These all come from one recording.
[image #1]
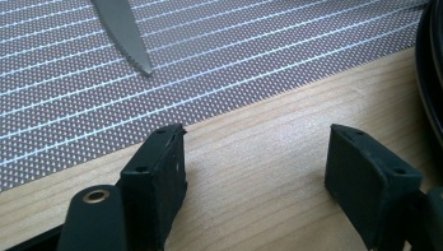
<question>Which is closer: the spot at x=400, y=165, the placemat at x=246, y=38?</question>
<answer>The spot at x=400, y=165 is closer to the camera.</answer>
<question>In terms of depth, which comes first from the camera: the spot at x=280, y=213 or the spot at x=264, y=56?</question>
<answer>The spot at x=280, y=213, it seems.</answer>
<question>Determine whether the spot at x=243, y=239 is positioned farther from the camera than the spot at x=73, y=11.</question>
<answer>no</answer>
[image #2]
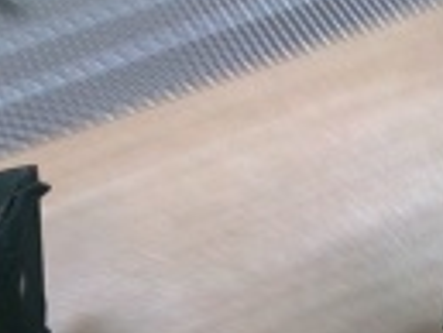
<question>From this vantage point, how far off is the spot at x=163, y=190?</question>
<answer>12.4 centimeters from the camera.</answer>
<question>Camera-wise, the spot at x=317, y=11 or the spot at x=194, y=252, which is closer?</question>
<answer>Going with the spot at x=194, y=252.</answer>
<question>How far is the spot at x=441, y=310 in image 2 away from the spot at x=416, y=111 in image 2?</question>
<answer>~3.7 centimeters</answer>
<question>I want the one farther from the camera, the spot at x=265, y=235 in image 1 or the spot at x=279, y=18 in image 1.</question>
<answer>The spot at x=279, y=18 in image 1, I'd say.</answer>
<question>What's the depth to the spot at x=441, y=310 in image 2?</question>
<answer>Looks like 11.2 centimeters.</answer>
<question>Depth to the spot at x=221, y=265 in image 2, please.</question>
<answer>I'd say 11.6 centimeters.</answer>
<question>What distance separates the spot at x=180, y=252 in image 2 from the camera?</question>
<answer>I'd estimate 11.7 centimeters.</answer>
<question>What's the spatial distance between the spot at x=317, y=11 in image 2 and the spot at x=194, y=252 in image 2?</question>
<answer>The distance is about 5.7 centimeters.</answer>
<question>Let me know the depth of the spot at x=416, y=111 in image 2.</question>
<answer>Somewhere near 13.3 centimeters.</answer>
